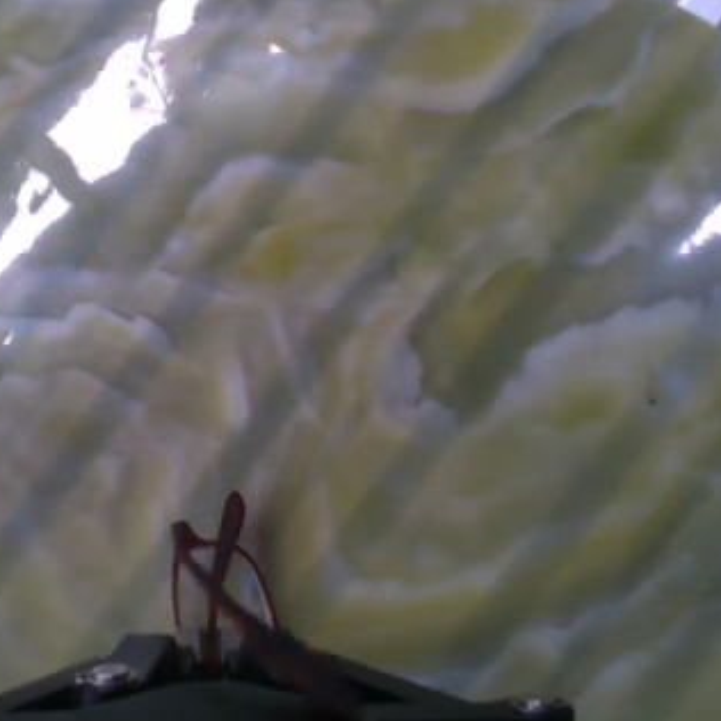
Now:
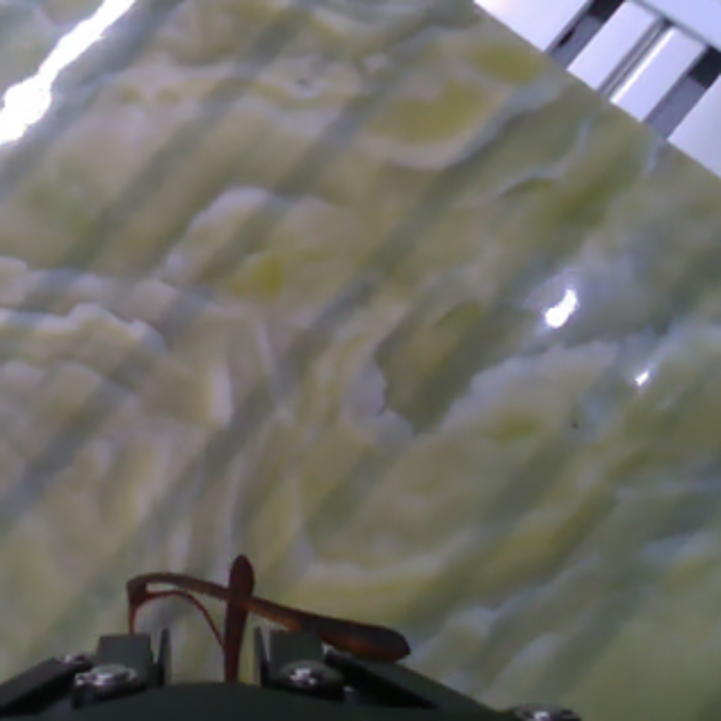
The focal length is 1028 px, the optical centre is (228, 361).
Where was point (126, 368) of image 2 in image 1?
[129, 371]
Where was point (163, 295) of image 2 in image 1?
[165, 286]
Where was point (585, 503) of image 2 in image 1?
[670, 494]
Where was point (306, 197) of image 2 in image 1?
[319, 159]
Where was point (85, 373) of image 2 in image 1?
[86, 380]
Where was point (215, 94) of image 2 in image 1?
[211, 53]
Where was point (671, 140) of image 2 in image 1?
out of view
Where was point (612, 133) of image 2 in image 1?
[681, 43]
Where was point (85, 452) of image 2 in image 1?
[92, 469]
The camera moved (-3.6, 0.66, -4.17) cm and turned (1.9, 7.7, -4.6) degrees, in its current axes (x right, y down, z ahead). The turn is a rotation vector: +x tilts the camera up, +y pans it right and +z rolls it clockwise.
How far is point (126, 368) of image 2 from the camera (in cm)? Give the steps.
In image 1: (129, 371)
Lens distortion: small
With the camera's turn undone = (129, 371) rotated by (-1.9, -7.7, 4.6) degrees = (-15, 392)
Shift in x = -15 - 126 = -141 px
Pixels from centre = -15 - 228 = -243 px
Depth = (focal length * move right - pixels from centre * move ahead) / shift = (1028 * (-3.6) - (-243) * (-4.17)) / (-141) = (-3700.8 - 1013.31) / (-141) = -4714.11 / (-141) = 33.4 cm
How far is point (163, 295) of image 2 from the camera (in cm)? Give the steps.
In image 1: (165, 286)
Lens distortion: small
With the camera's turn undone = (165, 286) rotated by (-1.9, -7.7, 4.6) degrees = (30, 309)
Shift in x = 30 - 163 = -133 px
Pixels from centre = 30 - 228 = -198 px
Depth = (focal length * move right - pixels from centre * move ahead) / shift = (1028 * (-3.6) - (-198) * (-4.17)) / (-133) = (-3700.8 - 825.66) / (-133) = -4526.46 / (-133) = 34.0 cm
